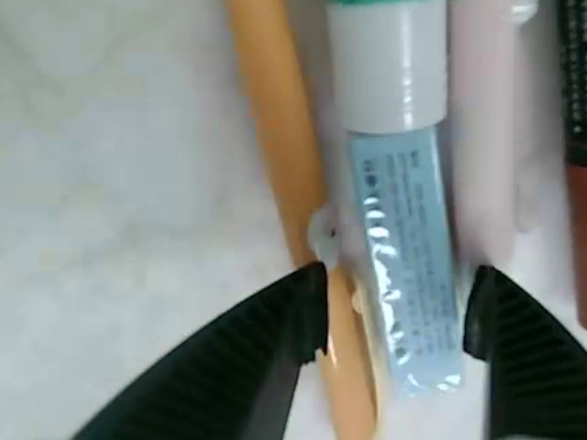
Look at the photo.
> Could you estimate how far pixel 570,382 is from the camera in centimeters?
Estimated at 9.4 centimeters.
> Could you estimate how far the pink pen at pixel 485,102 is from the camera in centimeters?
Estimated at 13.1 centimeters.
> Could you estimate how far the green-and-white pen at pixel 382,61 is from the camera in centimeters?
Estimated at 12.3 centimeters.
